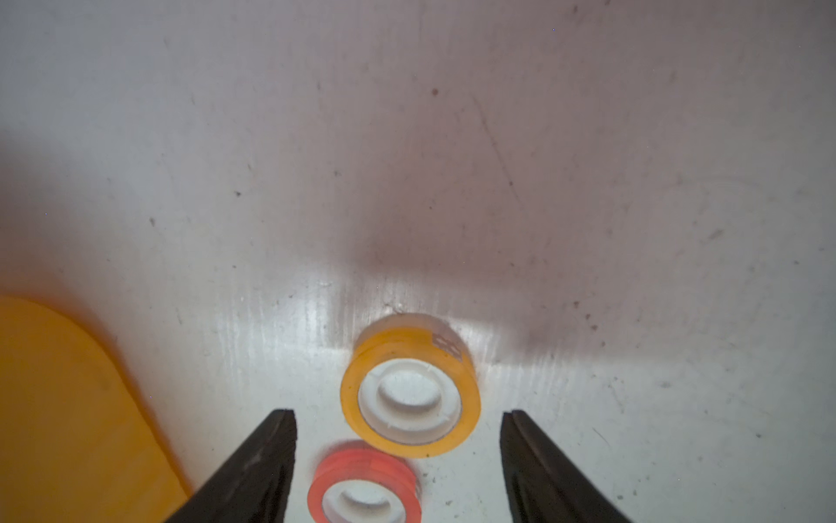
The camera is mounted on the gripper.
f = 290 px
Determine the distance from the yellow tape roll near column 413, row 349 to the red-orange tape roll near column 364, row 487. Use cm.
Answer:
Estimated: 8.4 centimeters.
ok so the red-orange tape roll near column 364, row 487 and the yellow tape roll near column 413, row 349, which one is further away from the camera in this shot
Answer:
I think the red-orange tape roll.
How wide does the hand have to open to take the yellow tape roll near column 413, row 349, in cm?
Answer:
It measures about 5.3 centimeters.
